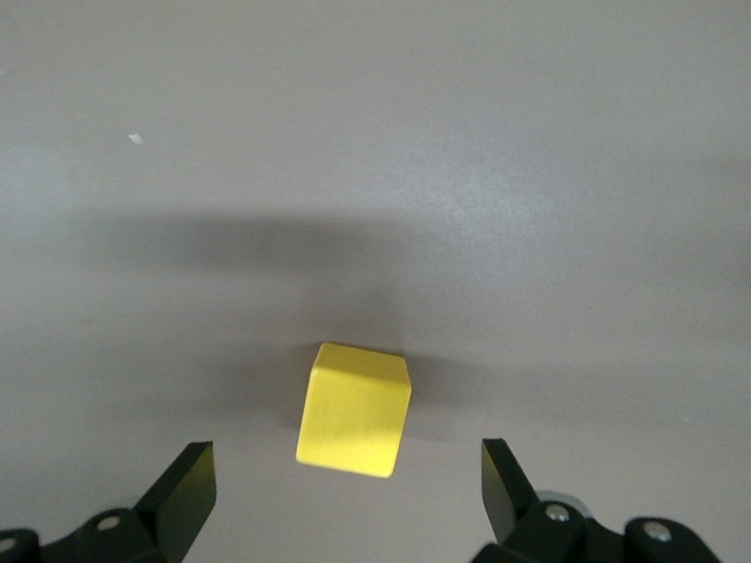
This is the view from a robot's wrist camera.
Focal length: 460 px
I'm curious how wide the block @ (353, 409) is. (in meters)
0.050 m
